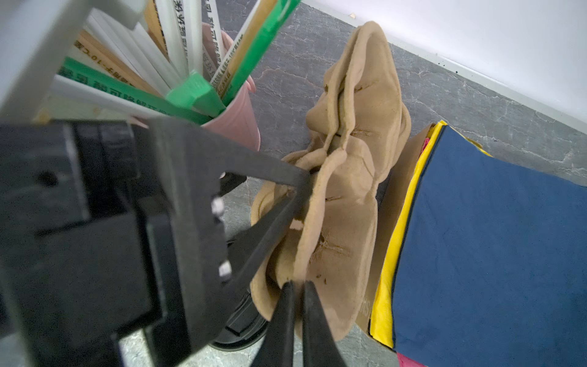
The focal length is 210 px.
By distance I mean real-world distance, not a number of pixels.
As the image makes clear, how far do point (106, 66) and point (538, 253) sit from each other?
0.38 metres

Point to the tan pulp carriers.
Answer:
(349, 133)

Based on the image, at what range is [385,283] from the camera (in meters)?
0.18

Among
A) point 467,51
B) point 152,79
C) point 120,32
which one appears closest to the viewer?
point 120,32

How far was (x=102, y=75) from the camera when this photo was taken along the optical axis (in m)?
0.13

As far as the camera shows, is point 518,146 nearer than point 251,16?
No

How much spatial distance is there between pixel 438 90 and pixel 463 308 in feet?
0.87

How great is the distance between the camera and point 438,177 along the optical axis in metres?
0.20

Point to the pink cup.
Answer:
[236, 127]

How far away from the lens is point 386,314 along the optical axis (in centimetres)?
16.7

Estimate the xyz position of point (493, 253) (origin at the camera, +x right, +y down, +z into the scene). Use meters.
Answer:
(0.186, 0.068, 0.194)

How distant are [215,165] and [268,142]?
0.21 m

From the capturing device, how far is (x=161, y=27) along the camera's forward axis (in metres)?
0.16

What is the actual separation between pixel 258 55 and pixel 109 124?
0.08 metres

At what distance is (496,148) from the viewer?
28.3 cm

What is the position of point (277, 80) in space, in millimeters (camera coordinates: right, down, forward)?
(-26, -127, 290)

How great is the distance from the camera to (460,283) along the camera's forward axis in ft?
0.61

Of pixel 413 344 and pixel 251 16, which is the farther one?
pixel 413 344

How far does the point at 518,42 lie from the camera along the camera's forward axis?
0.28 meters
